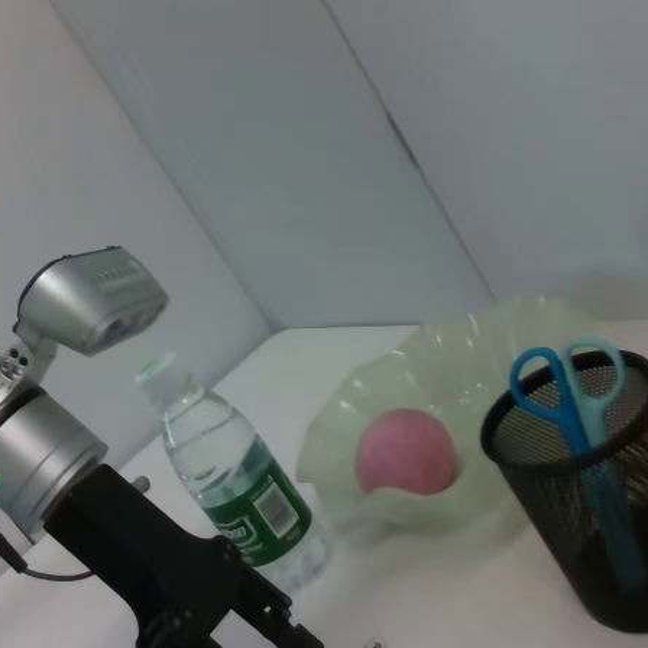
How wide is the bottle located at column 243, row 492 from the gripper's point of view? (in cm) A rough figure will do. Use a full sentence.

To grasp the bottle located at column 243, row 492, the gripper must open about 6 centimeters.

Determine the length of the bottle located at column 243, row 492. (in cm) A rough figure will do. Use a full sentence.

In the real world, the longest dimension of the bottle located at column 243, row 492 is about 18 centimeters.

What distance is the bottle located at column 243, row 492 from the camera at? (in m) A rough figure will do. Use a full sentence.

The bottle located at column 243, row 492 has a depth from the camera of 0.56 meters.

